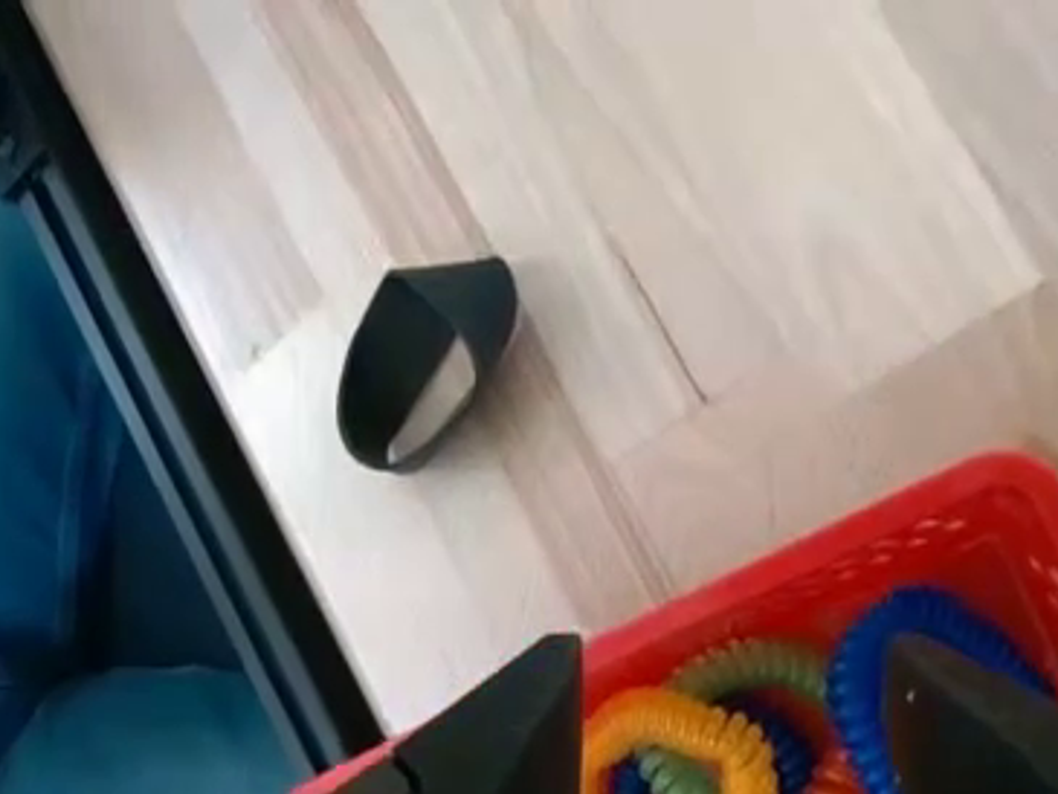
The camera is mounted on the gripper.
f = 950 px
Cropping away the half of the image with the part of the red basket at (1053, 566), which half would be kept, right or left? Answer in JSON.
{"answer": "left"}

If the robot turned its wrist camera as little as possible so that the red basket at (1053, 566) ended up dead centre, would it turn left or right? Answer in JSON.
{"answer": "right"}

